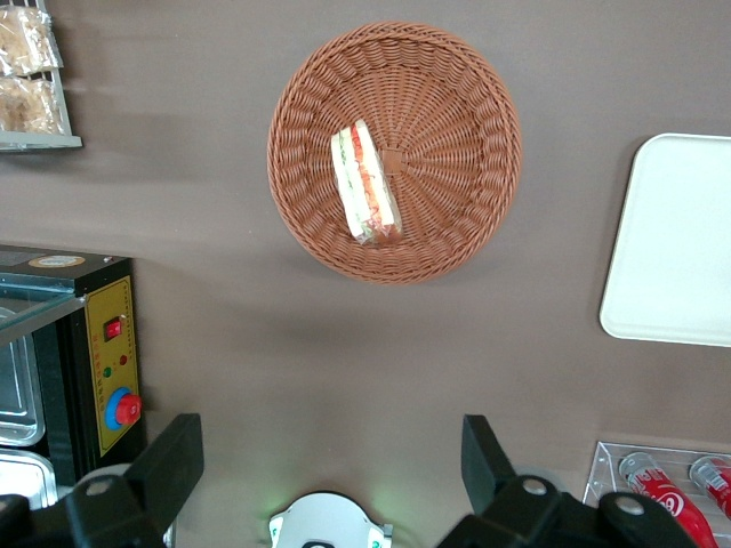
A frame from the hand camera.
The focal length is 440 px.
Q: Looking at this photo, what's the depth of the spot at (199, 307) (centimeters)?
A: 63.8 cm
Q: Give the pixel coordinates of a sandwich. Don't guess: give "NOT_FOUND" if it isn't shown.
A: (366, 185)
